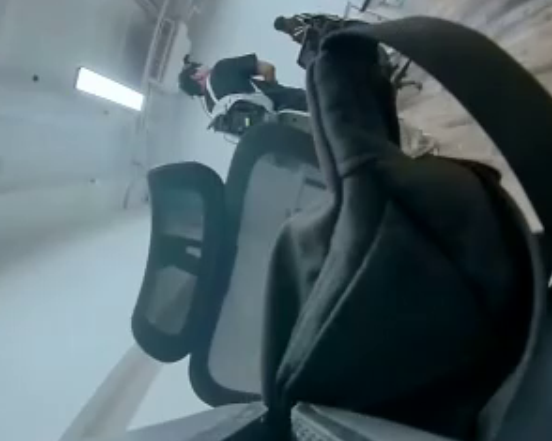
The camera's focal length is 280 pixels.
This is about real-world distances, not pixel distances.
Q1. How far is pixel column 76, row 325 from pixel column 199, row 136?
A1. My estimate is 343.4 centimeters.

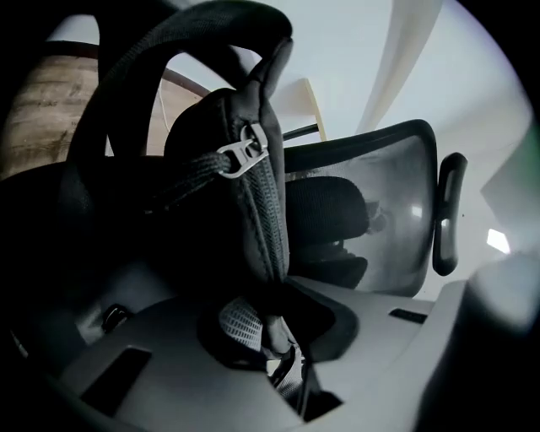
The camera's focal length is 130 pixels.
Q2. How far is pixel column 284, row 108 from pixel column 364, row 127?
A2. My estimate is 131.2 centimeters.

